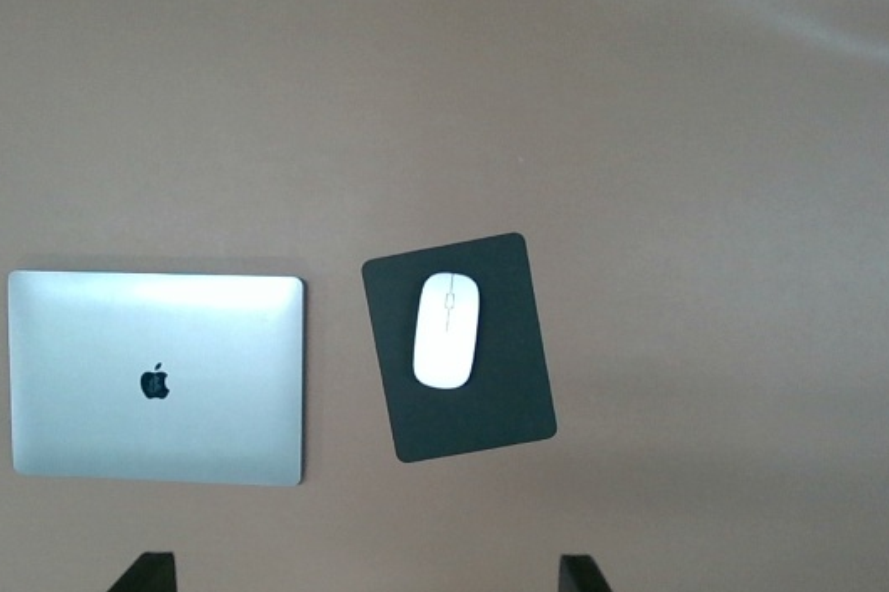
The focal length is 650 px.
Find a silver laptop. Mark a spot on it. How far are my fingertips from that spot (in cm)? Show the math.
Where the fingertips would meet: pixel (367, 588), depth ~ 16.4 cm
Silver laptop: pixel (151, 376), depth ~ 65.5 cm
Forward = object depth - fingertip depth = 65.5 - 16.4 = 49.1 cm
Right of the fingertips ~ -24.8 cm
Down from the fingertips ~ -2.8 cm
Distance = sqrt(forward**2 + right**2 + down**2) = sqrt(49.1**2 + (-24.8)**2 + (-2.8)**2) = 55.1 cm
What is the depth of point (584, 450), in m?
0.65
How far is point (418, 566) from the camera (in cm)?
66.8
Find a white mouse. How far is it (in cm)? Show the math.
Pixel: (445, 336)
Edge pixels: (440, 388), (452, 273)
Size in the image = sqrt((452 - 440)**2 + (388 - 273)**2) = 116 px
Actual size ~ 11.2 cm
Distance = focal length * actual size / size in the image = 650 * 11.2 / 116 = 62.8 cm
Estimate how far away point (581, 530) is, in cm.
66.0
